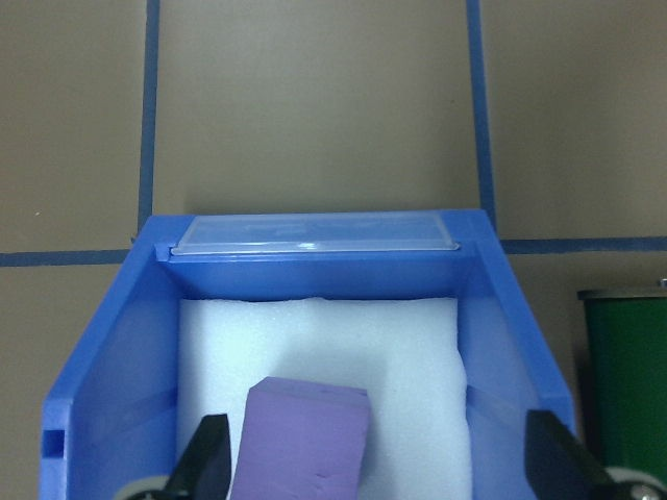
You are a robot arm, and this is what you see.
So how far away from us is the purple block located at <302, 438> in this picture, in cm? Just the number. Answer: 22.4
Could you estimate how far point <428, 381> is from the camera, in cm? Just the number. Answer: 28.5
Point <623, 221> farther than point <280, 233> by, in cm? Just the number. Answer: 5.7
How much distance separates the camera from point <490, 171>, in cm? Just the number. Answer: 33.8
